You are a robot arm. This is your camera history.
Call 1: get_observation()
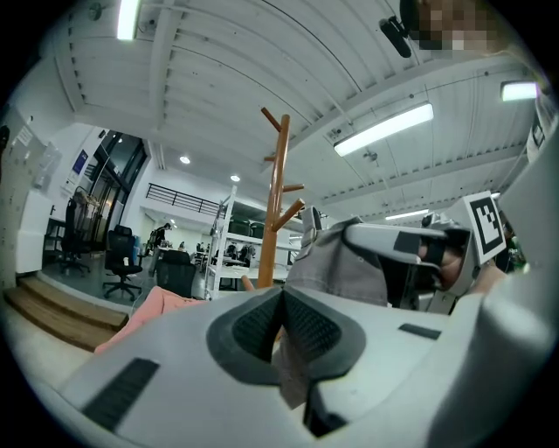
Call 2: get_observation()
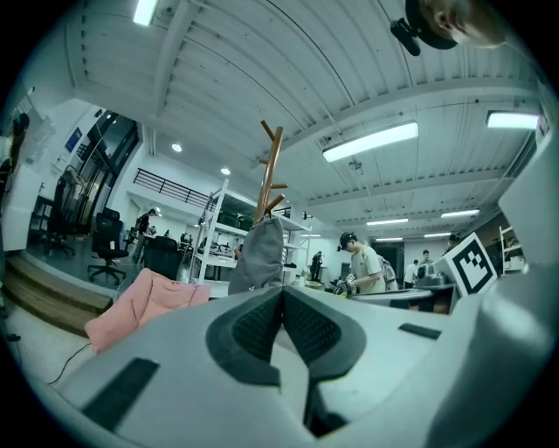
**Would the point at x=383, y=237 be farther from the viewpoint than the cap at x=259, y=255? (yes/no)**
yes

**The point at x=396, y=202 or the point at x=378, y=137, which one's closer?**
the point at x=378, y=137

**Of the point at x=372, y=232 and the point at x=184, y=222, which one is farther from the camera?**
the point at x=184, y=222

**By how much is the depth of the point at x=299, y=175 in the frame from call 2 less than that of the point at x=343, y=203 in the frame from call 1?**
80 cm

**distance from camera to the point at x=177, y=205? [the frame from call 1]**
485 cm

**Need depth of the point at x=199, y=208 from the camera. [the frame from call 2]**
556 cm

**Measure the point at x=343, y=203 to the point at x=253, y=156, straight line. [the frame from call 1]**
259 cm

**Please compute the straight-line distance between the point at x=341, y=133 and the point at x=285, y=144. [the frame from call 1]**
162 cm

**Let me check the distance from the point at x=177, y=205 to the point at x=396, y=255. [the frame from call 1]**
665 cm

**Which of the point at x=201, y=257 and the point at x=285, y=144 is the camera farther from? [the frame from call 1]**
the point at x=201, y=257

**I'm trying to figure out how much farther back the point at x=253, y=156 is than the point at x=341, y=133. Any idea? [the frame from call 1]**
63 cm

